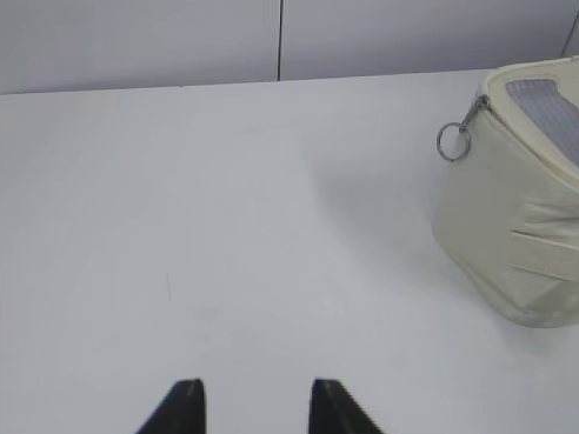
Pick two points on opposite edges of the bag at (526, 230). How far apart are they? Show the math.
Physical size ≈ 19.6 cm
Opposite edges: (526, 64), (526, 325)
Size in pixels = 325 - 64 = 261 px
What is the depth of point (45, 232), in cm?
51.8
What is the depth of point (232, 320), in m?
0.45
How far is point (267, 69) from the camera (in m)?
0.72
